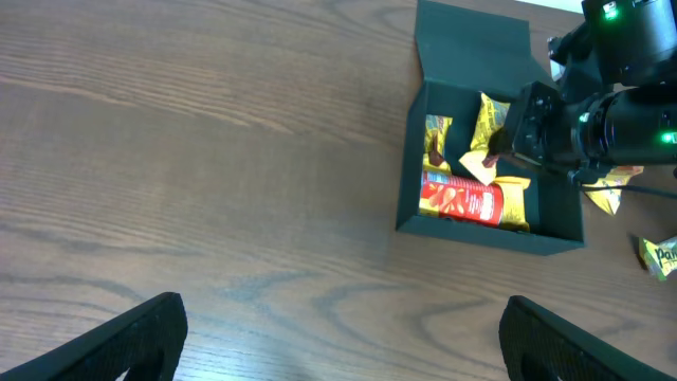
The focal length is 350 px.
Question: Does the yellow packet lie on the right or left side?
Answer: right

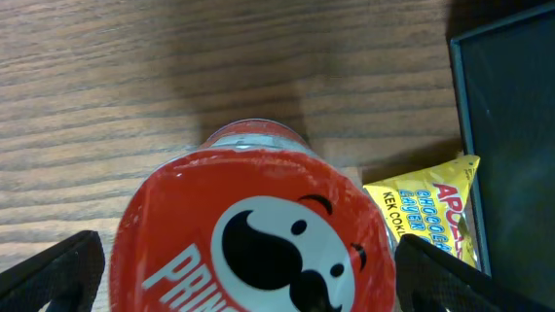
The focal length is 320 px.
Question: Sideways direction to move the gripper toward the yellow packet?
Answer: right

